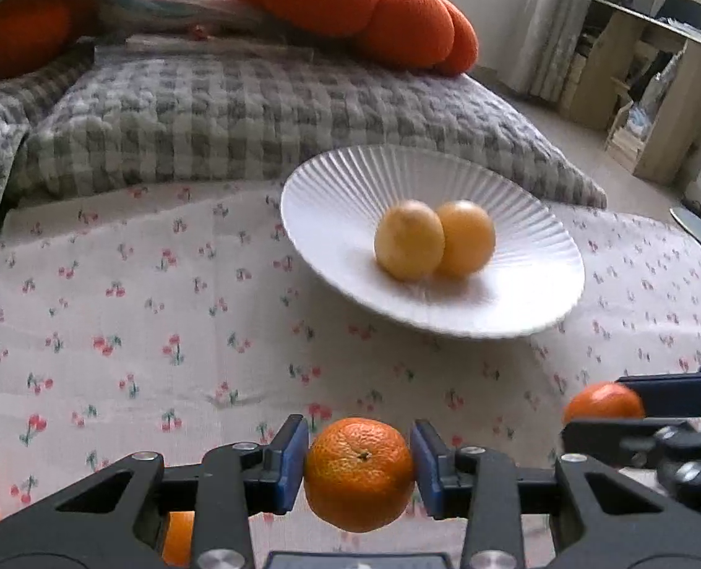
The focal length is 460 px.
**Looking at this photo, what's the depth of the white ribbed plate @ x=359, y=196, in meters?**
0.345 meters

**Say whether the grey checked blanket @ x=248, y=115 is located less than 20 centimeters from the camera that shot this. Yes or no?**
No

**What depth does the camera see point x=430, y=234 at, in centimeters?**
28.2 centimeters

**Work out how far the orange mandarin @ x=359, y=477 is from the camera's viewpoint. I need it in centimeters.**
12.3 centimeters

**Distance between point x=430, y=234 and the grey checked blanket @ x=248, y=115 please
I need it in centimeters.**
19.5 centimeters

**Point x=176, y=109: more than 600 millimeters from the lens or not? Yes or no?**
No

